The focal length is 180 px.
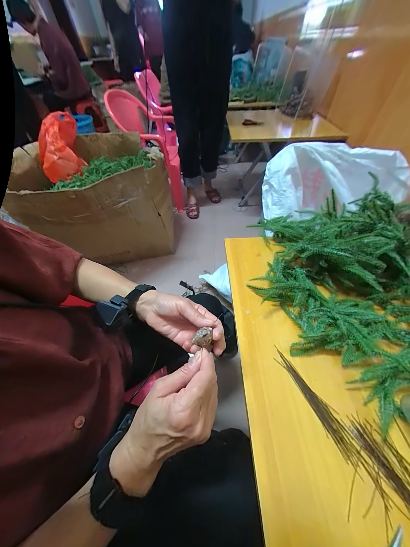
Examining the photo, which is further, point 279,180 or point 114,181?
point 114,181

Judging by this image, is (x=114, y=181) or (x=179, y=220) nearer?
(x=114, y=181)

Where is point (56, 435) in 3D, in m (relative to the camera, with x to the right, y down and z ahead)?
(-0.178, 0.194, 0.221)

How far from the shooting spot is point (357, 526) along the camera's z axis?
197 millimetres

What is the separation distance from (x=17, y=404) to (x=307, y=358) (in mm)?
390

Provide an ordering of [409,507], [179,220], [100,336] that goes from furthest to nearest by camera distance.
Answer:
[179,220] > [100,336] > [409,507]

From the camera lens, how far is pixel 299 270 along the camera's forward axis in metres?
0.384

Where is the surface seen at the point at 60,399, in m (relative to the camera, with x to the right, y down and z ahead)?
(-0.189, 0.164, 0.241)

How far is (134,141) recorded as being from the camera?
1.045 metres

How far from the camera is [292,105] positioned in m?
1.169

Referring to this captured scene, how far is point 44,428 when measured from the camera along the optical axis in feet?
0.708

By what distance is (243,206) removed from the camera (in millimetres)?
1473

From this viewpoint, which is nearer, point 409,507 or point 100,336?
point 409,507

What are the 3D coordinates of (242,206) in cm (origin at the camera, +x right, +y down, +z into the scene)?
(30.4, -54.2, 148.4)

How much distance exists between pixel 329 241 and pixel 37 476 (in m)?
0.510

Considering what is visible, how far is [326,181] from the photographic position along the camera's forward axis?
22.75 inches

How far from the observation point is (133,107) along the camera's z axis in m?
1.137

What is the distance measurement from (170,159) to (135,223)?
1.960 feet

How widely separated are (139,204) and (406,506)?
1076 mm

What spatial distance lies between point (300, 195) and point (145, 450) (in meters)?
0.692

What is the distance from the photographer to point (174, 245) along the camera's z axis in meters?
1.176

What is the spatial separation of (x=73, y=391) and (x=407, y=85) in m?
1.226

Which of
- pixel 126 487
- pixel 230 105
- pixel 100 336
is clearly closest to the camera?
pixel 126 487
